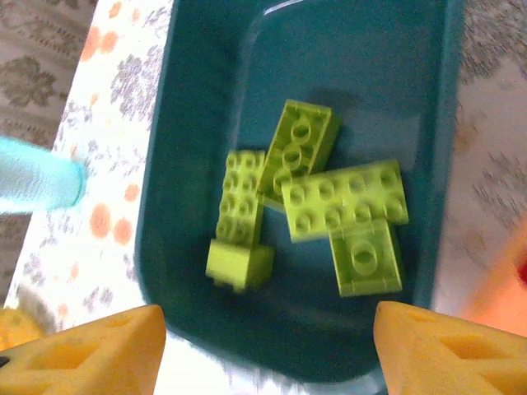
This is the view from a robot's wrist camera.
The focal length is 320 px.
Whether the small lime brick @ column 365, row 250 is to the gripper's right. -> yes
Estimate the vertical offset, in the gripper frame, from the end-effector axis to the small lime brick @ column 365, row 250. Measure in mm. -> The gripper should go 23 mm down.
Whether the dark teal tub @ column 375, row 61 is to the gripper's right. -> yes
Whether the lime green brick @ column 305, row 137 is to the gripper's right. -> yes
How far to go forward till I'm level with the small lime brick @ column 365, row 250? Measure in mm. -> Roughly 68 mm.
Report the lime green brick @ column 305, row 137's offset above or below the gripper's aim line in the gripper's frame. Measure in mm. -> Move the gripper 22 mm up.
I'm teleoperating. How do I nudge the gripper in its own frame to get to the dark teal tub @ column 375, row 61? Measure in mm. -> The gripper should go 67 mm right, 64 mm up and 143 mm forward.
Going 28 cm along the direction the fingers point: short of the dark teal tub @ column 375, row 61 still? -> no
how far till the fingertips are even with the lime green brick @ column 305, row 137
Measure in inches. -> 4.9 in ahead.
